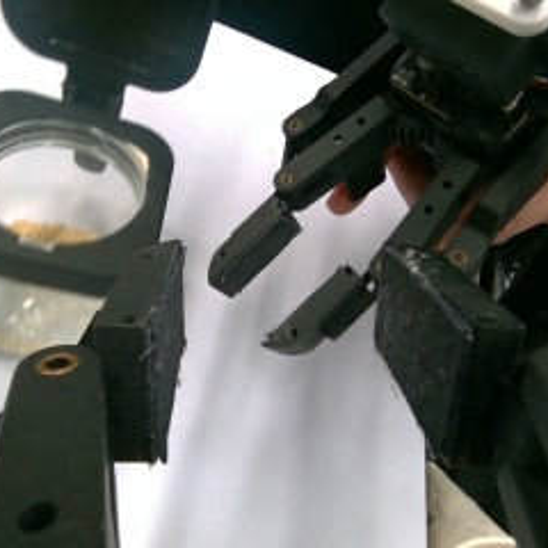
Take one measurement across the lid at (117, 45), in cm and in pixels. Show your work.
Real size ~ 6.5 cm
Edge pixels: (28, 45), (204, 45)
Size in the image = 204 - 28 = 176 px
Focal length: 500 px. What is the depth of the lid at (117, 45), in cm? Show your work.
Depth = focal length * real size / size in the image = 500 * 6.5 / 176 = 18.5 cm
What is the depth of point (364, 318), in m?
0.285
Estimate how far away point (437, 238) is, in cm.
16.1
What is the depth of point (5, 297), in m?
0.171
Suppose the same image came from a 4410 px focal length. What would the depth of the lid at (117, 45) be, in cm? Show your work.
Depth = focal length * real size / size in the image = 4410 * 6.5 / 176 = 162.9 cm
